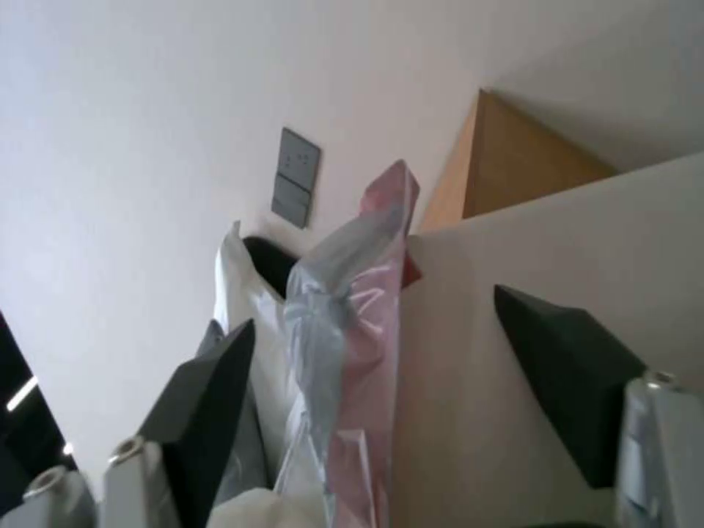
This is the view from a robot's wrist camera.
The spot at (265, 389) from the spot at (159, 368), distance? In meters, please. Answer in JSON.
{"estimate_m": 0.942}
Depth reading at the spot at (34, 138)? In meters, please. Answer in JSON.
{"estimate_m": 1.039}
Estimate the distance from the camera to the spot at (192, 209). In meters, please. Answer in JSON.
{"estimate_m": 0.955}
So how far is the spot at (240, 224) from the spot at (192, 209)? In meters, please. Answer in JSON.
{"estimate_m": 0.152}
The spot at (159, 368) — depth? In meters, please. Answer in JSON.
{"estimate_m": 1.492}
